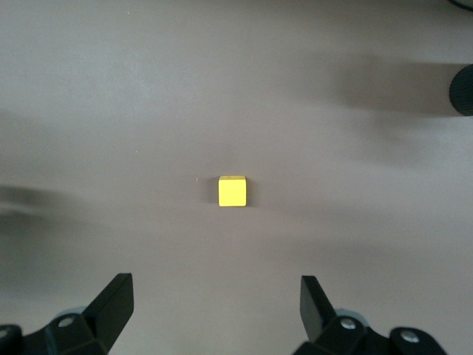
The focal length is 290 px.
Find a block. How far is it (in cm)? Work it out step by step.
Location: (232, 192)
Edges: (232, 176), (232, 206)
Apparent span = 206 - 176 = 30 px
True span ~ 5.6 cm
Depth = focal length * true span / apparent span = 290 * 5.6 / 30 = 54.1 cm
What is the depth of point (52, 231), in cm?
59.2
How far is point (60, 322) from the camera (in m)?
0.107
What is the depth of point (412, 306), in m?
0.610
